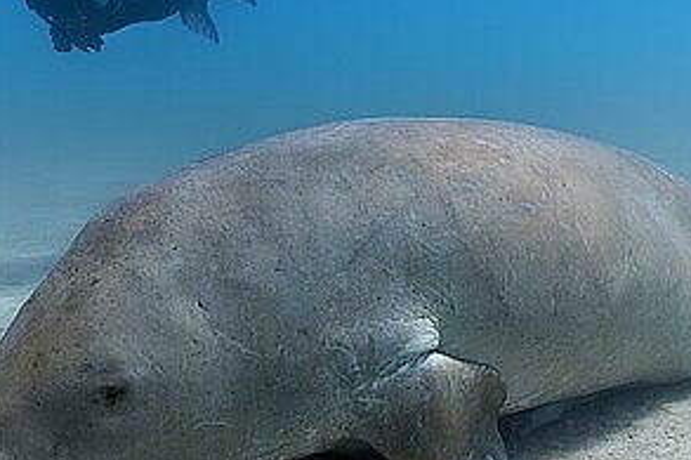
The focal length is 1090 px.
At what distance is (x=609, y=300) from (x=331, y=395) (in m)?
1.70

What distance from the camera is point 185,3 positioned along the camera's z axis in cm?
1515

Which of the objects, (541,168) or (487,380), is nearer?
(487,380)

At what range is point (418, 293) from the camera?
4.55 metres

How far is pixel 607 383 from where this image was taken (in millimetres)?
5460

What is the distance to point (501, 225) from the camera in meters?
4.96

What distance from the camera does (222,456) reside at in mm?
4120

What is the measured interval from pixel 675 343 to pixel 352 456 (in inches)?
80.5

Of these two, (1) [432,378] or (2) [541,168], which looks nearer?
(1) [432,378]

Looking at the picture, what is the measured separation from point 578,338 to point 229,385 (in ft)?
6.12

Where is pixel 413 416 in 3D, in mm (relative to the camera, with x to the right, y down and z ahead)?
(272, 736, 4318)

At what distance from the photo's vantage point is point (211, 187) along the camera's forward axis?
455 cm

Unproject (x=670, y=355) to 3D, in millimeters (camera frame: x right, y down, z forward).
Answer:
(1729, 664, 5732)

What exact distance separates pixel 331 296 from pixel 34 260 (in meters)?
11.2

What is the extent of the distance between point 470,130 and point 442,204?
0.84 meters

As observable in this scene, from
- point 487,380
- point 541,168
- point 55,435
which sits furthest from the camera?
point 541,168

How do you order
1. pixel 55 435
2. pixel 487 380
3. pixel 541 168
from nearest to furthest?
pixel 55 435, pixel 487 380, pixel 541 168

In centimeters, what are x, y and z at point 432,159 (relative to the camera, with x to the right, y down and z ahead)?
(41, -33, 508)

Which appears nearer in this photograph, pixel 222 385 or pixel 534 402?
pixel 222 385

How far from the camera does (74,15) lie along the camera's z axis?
1386 cm

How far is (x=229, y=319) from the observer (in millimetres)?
4115

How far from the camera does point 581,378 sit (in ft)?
17.3

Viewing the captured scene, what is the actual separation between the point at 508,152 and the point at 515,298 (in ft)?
2.97
